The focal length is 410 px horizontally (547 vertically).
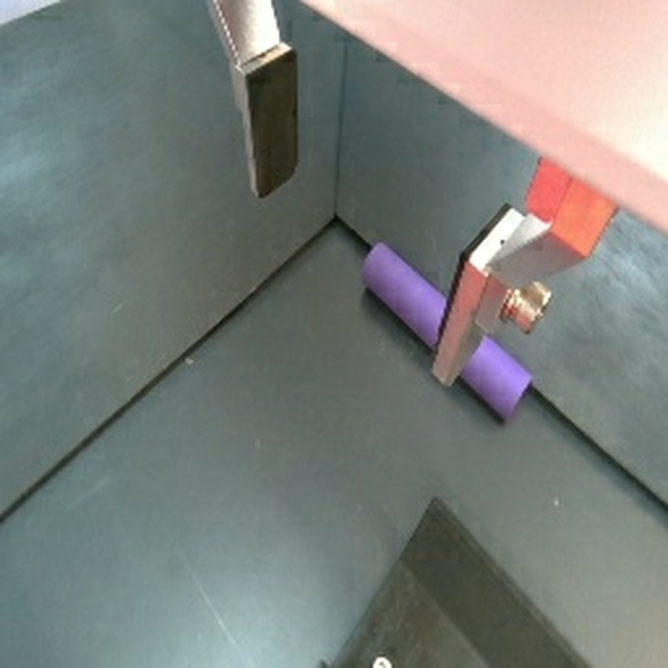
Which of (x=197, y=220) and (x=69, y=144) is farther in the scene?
(x=197, y=220)

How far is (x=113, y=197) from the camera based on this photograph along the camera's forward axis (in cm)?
30.6

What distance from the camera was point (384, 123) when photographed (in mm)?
384

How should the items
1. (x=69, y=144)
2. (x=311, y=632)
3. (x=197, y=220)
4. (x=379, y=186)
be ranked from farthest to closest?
(x=379, y=186) > (x=197, y=220) > (x=69, y=144) > (x=311, y=632)

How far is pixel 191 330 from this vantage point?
342mm

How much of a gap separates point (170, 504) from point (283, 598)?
0.095 m

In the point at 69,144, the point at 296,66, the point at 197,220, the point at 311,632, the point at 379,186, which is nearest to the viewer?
the point at 296,66

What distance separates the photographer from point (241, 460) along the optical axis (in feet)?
1.000

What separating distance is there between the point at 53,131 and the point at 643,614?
1.513 feet

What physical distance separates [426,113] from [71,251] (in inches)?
11.90

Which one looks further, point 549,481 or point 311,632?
point 549,481

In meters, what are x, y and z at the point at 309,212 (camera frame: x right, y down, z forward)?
(-0.016, -0.090, 0.395)

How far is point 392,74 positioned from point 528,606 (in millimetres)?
339

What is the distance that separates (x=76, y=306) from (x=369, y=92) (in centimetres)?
29.2

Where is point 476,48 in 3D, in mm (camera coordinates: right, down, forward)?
(24, -35, 66)

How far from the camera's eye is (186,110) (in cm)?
33.0

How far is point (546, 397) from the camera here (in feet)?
1.034

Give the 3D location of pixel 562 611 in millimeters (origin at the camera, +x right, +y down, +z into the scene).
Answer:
(150, 131, 257)

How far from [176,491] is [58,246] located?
6.17 inches

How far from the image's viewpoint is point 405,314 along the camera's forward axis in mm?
342

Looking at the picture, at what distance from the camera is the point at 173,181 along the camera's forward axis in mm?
328

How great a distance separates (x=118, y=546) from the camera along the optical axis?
27.7cm

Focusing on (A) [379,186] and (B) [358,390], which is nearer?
(B) [358,390]
